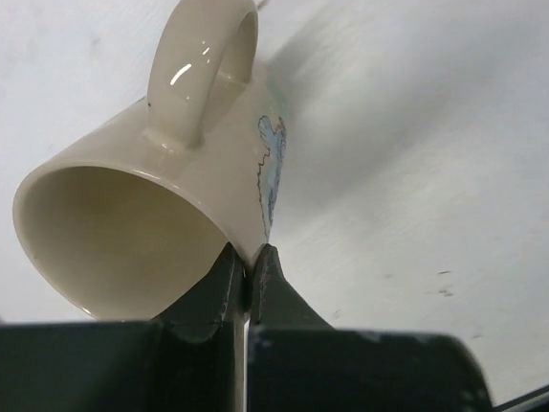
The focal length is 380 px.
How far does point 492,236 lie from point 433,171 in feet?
0.20

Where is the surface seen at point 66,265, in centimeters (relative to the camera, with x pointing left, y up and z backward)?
(8.5, -2.5, -15.1)

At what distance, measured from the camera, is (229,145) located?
5.44 inches

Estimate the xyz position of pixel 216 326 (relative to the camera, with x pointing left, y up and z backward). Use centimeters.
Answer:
(1.1, -2.3, -7.2)

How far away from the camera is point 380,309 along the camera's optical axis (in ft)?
0.95

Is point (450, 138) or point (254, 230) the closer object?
point (254, 230)

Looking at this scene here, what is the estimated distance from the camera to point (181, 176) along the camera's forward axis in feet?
0.37

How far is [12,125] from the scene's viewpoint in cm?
30.1

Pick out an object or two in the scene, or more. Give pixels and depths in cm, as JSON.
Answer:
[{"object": "mug", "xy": [166, 181], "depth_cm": 10.9}]

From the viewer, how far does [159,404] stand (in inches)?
1.54

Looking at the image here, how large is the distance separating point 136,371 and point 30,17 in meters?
0.33

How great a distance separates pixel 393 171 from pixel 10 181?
1.040 ft

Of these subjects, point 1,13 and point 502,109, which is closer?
point 502,109

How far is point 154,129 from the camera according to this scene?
0.12 metres

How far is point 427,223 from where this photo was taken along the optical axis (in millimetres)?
264

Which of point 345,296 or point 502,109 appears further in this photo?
point 345,296

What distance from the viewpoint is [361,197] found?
26.7 cm

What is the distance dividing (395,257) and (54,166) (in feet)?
0.76
